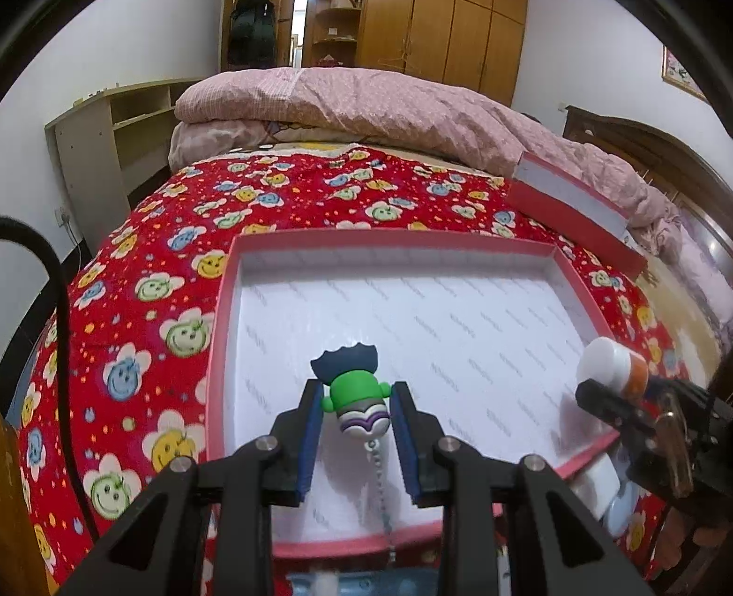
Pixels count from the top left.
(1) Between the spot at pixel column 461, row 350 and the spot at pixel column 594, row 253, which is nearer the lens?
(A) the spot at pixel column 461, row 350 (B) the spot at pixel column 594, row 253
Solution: A
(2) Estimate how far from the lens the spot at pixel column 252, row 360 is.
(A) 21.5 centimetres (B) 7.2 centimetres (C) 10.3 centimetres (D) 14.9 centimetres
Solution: D
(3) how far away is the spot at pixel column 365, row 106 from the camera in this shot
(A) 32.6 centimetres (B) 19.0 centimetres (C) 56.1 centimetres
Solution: C
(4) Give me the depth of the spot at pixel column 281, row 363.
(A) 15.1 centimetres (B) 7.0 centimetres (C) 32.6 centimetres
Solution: A
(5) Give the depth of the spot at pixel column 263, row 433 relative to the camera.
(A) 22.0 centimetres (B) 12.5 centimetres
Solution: B
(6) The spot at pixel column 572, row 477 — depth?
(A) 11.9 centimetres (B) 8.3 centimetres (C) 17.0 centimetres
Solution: A
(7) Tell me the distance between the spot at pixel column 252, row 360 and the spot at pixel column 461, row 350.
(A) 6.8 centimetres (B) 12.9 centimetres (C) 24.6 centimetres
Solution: B
